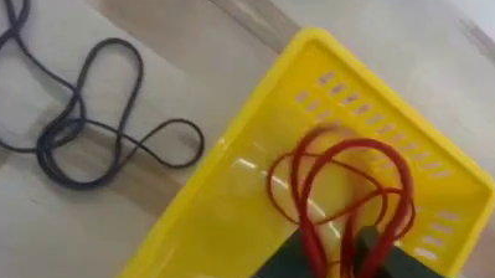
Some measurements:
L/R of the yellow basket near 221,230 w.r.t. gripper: Left
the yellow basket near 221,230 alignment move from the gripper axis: 5 centimetres left / 3 centimetres down
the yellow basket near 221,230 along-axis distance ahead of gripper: 7 centimetres
